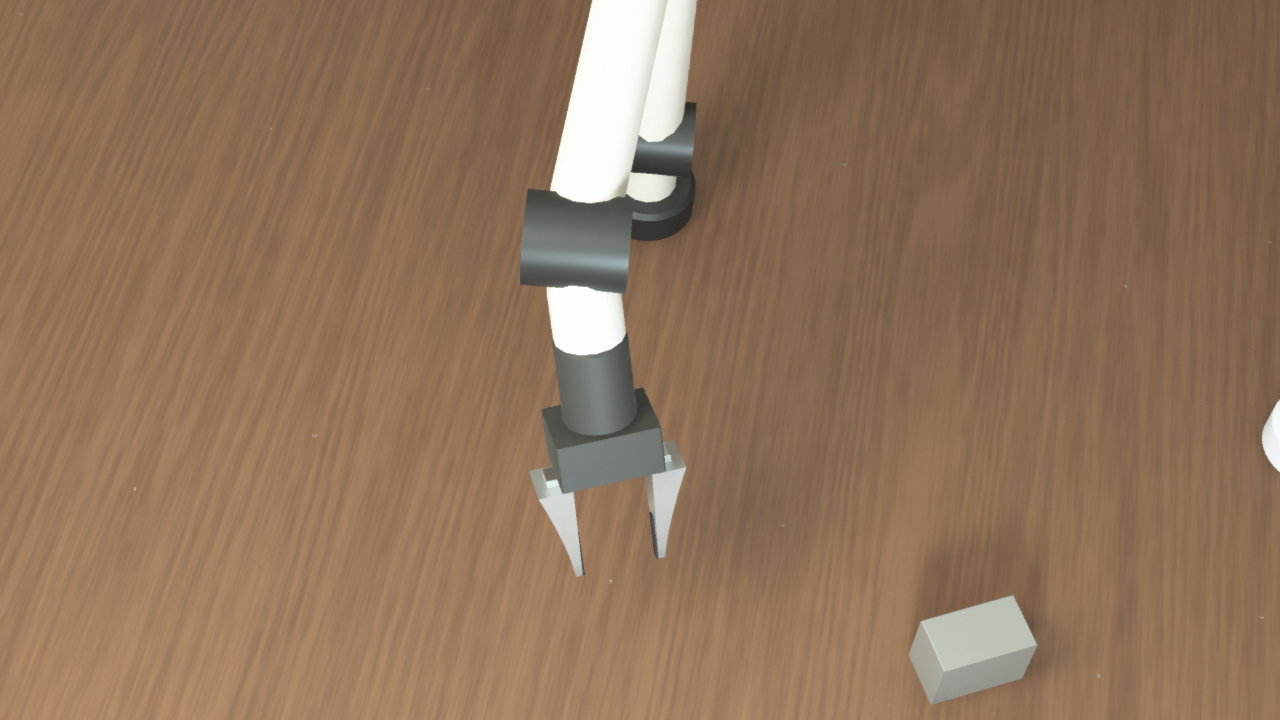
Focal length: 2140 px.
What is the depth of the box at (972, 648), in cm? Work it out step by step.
Real size ≈ 8.9 cm
Endpoints: (914, 666), (1031, 632)
Apparent size = √((1031 − 914)² + (666 − 632)²) = 122 px
Distance = focal length × real size / apparent size = 2140 × 8.9 / 122 = 156.1 cm
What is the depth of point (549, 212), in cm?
133.2
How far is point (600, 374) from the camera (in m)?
1.383
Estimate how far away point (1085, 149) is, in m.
1.895
